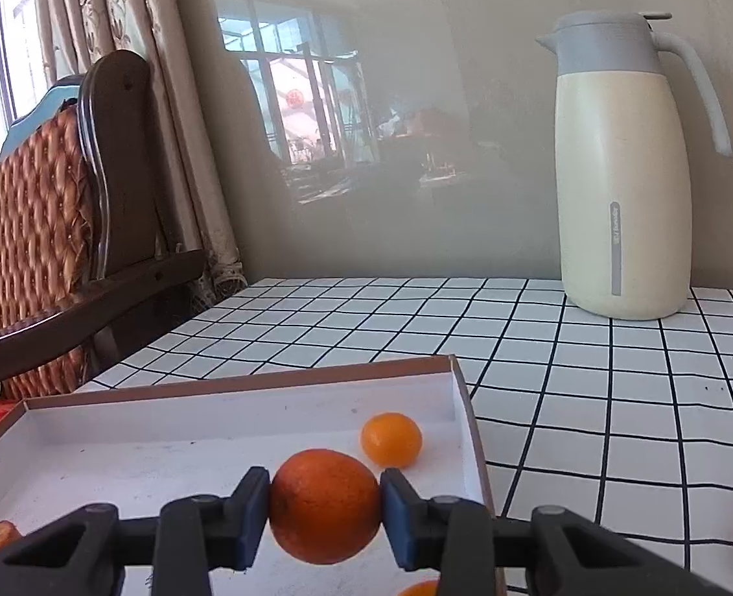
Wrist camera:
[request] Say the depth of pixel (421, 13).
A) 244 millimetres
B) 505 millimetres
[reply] B)
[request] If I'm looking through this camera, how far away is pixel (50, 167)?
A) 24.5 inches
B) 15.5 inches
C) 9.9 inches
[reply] A)
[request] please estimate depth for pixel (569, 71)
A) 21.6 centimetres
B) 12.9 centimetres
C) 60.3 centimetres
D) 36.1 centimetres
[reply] D)
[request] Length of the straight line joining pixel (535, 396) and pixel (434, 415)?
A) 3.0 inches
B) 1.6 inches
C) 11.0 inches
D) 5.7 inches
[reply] A)
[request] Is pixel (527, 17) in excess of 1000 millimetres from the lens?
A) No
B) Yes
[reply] A)
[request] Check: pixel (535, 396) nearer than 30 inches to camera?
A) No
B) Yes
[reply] B)
